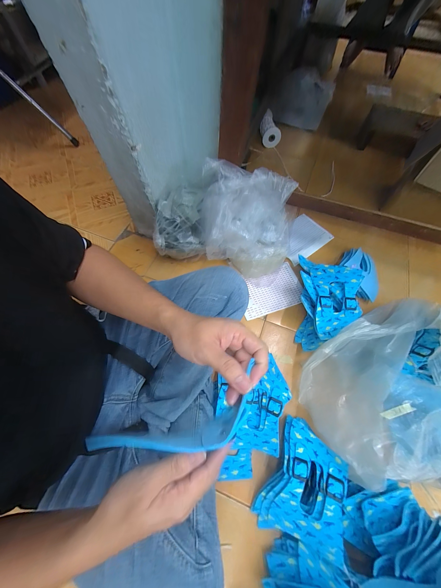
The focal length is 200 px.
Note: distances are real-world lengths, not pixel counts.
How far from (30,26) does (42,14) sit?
48.92 inches

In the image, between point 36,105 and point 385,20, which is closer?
point 36,105

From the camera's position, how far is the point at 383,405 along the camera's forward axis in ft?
1.19

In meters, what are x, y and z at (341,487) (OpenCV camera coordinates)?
(0.216, 0.344, 0.360)

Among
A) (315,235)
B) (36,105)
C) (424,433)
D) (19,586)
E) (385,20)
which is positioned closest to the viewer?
(19,586)

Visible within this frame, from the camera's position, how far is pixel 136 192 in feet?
1.76

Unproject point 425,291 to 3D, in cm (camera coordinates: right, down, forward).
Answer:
(65.7, -0.9, 65.1)

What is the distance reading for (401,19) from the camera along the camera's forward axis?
1017 mm

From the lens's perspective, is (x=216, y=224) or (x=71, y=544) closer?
(x=71, y=544)

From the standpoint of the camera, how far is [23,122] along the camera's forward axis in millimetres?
902

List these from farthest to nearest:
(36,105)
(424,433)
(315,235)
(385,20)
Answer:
(385,20), (36,105), (315,235), (424,433)

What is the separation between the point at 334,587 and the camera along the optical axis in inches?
12.68

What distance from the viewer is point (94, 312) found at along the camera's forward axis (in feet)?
1.32

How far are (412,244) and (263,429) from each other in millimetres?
803

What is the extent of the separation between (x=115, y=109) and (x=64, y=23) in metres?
0.10

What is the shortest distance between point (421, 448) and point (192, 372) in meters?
0.41

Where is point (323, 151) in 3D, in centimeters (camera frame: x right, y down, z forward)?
(43.8, -60.4, 85.9)

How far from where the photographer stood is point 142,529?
0.18 meters

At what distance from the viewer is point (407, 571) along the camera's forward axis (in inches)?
11.73

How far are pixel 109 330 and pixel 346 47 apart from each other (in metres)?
2.07

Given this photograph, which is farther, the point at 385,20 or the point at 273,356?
the point at 385,20

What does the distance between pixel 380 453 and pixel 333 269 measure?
1.307ft

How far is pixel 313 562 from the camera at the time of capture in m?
0.34
